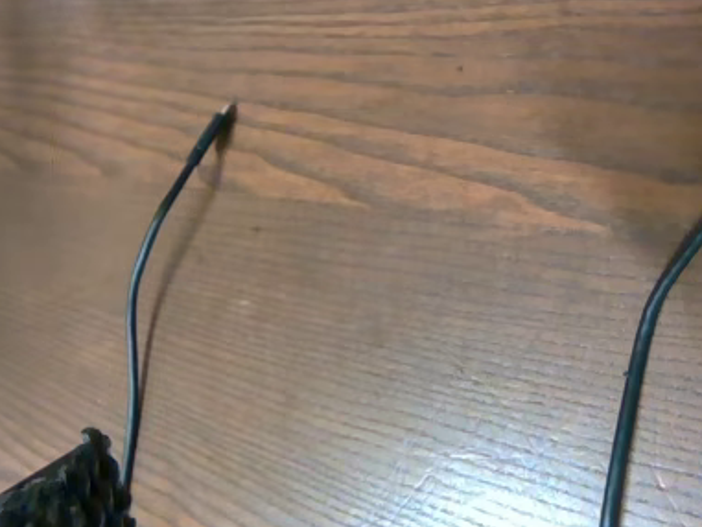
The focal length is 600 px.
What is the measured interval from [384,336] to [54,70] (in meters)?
0.303

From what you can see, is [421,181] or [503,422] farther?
[421,181]

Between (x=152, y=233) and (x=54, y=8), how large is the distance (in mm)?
213

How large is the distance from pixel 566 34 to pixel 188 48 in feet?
0.688

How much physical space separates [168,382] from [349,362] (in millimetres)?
109

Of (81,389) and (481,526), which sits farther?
(81,389)

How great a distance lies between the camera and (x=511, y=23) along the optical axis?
0.783 ft

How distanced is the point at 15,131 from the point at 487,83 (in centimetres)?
33.6

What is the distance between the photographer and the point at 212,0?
334mm

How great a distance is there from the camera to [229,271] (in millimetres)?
301

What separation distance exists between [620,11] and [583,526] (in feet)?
0.614

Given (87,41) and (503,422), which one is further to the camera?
(87,41)

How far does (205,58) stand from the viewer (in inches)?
13.06

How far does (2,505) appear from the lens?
0.248 ft

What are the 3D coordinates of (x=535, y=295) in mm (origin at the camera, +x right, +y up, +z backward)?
(69, -12, -219)

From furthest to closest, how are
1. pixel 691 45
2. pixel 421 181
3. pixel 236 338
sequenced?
1. pixel 236 338
2. pixel 421 181
3. pixel 691 45

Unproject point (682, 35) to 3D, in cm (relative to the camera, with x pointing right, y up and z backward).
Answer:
(11.9, 8.1, -20.3)

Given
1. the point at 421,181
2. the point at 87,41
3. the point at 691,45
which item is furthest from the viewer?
the point at 87,41

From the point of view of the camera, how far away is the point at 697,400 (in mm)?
187

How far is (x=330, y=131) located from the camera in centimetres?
28.0

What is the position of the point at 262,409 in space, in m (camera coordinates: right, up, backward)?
(-0.040, -0.067, -0.280)

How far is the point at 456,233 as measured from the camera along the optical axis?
0.240 metres

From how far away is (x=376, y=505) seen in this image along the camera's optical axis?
0.243 meters
